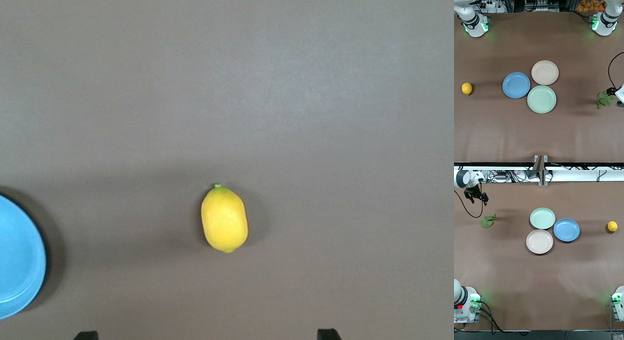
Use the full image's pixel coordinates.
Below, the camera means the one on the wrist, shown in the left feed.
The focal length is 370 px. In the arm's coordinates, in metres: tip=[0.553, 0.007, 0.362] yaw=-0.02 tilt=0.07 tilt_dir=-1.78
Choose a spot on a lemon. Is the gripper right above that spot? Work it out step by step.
Lemon: at (224, 219)
Going straight down, the gripper lands at: (226, 199)
Error right in the image ≈ -0.002 m
Error up in the image ≈ -0.023 m
Image right, in the arm's axes = (cos(yaw), sin(yaw)) = (cos(-0.02), sin(-0.02)) = (1.000, -0.020)
Image up, in the arm's axes = (-sin(yaw), cos(yaw)) = (0.020, 1.000)
Move = error right × image right + error up × image up = -0.002 × (1.000, -0.020) + (-0.023) × (0.020, 1.000) = (-0.002, -0.023) m
Target = tip + move = (0.553, 0.007) + (-0.002, -0.023) = (0.551, -0.016) m
Length of the move = √((-0.002)² + (-0.023)²) = 0.023 m
Lined up (within 0.02 m)? 0.023 ≥ 0.02, so no
